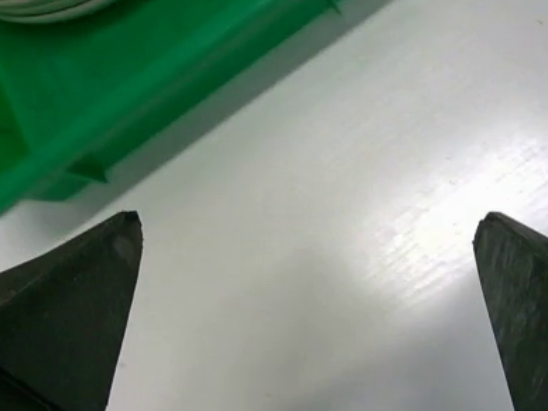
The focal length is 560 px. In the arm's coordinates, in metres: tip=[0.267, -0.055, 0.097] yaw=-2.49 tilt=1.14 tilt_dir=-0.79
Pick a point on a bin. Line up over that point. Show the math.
Bin: pixel (209, 40)
Spot straight below the gripper: (374, 253)
Offset right in the picture: about -0.057 m
Offset up in the picture: about 0.085 m
Picture right, in the arm's axes = (cos(yaw), sin(yaw)) = (cos(-2.49), sin(-2.49)) = (-0.795, -0.606)
Picture up, in the arm's axes = (-sin(yaw), cos(yaw)) = (0.606, -0.795)
Move = offset right * picture right + offset up * picture up = -0.057 * (-0.795, -0.606) + 0.085 * (0.606, -0.795) = (0.097, -0.033) m
Target = tip + move = (0.267, -0.055) + (0.097, -0.033) = (0.364, -0.088) m
Length of the move = sqrt(0.097^2 + (-0.033)^2) = 0.102 m
Lined up before moving (within 0.02 m)? 0.102 >= 0.02, so no
